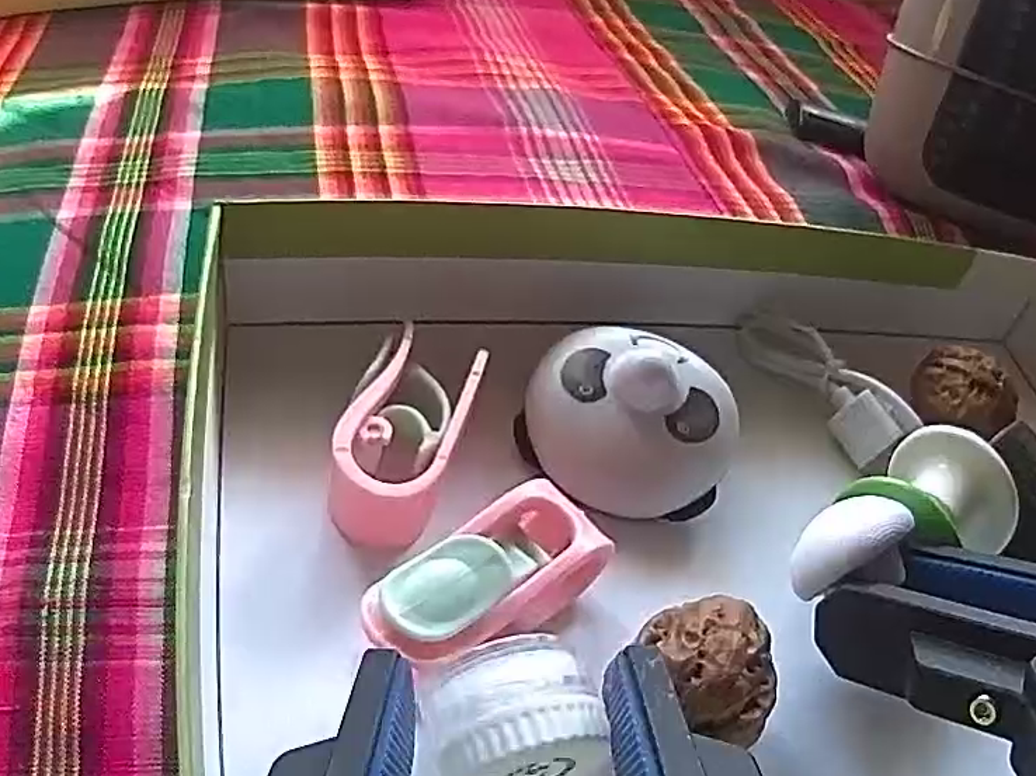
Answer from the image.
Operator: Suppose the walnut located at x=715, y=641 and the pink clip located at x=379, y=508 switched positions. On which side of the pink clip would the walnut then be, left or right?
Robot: left
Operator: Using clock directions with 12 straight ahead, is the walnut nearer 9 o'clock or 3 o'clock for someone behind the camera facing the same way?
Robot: 3 o'clock
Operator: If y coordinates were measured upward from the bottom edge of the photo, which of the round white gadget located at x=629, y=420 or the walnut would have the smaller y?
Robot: the walnut
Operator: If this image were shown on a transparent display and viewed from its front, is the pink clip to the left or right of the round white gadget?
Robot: left
